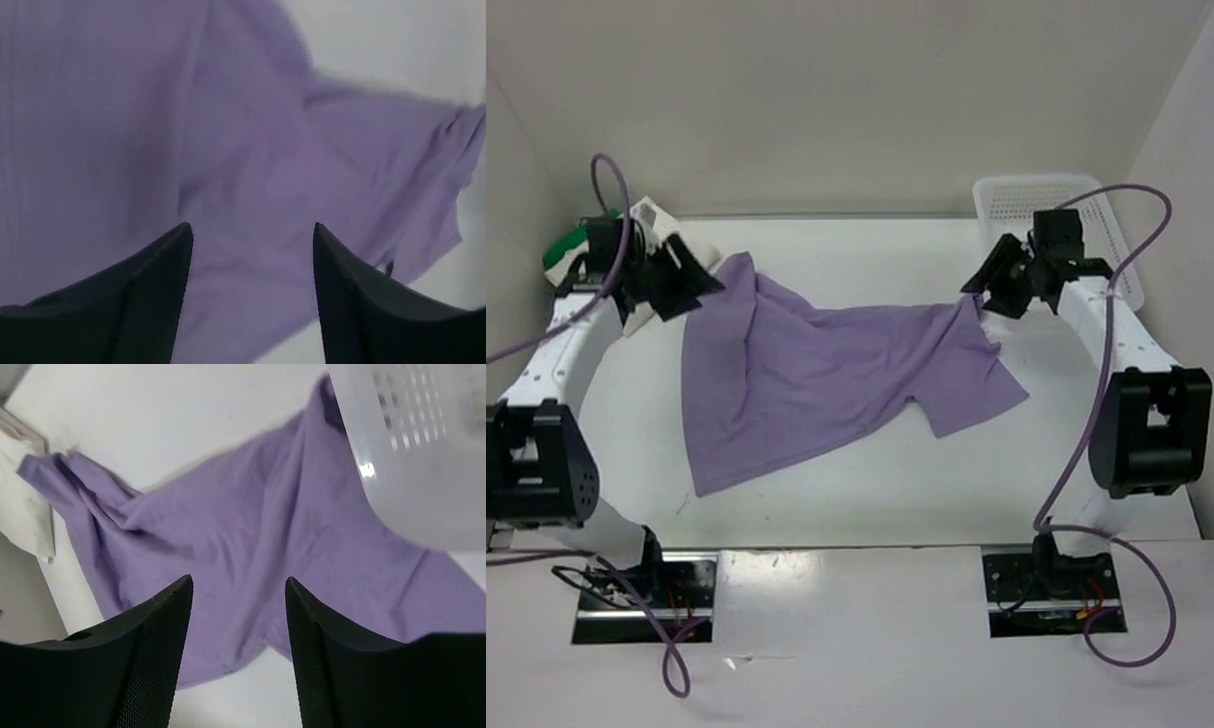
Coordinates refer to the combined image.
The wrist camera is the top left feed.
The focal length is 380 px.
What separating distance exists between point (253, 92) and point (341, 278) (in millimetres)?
265

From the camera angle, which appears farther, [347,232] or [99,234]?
[347,232]

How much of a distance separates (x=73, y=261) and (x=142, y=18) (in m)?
0.183

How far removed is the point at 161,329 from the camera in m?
0.110

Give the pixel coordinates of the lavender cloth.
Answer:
(150,126)

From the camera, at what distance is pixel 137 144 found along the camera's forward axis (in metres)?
0.290

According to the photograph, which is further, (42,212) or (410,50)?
(410,50)

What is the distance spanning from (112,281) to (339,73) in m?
0.353

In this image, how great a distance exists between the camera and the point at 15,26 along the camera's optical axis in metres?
0.236

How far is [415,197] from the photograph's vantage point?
51.5 cm

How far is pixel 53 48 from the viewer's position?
0.249 m

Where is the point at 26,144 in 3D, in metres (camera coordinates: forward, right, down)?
(0.252, -0.139, -0.024)

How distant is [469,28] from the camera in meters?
0.508

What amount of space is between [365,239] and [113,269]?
1.362 ft

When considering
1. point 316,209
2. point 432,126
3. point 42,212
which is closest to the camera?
point 42,212

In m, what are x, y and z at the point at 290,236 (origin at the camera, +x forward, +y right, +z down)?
(0.392, 0.050, 0.056)

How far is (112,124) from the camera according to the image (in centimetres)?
27.8

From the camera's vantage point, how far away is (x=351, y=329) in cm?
8.2
